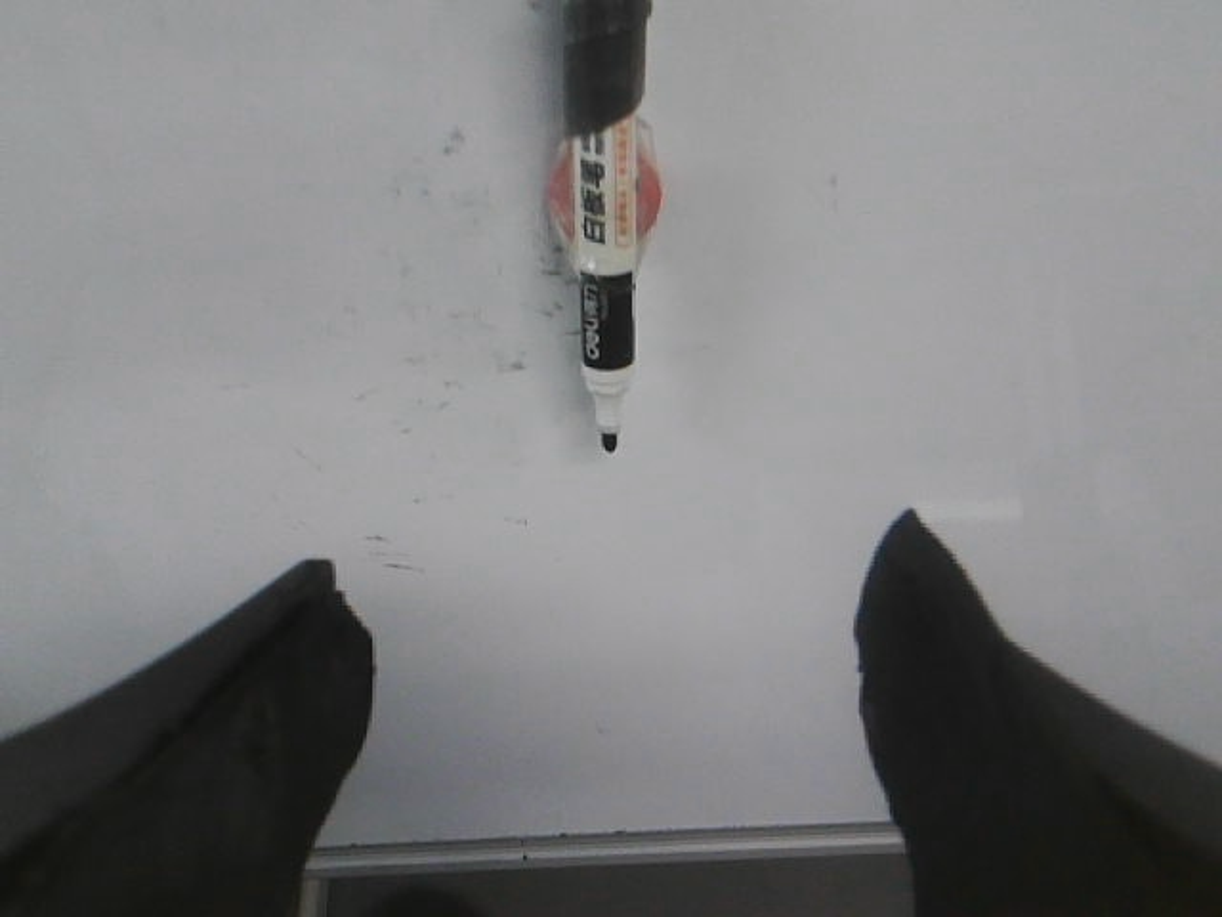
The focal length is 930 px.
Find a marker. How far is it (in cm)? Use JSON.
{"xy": [604, 190], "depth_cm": 22.8}
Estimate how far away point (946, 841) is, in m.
0.09
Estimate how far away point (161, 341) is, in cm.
27.5
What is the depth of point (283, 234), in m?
0.26
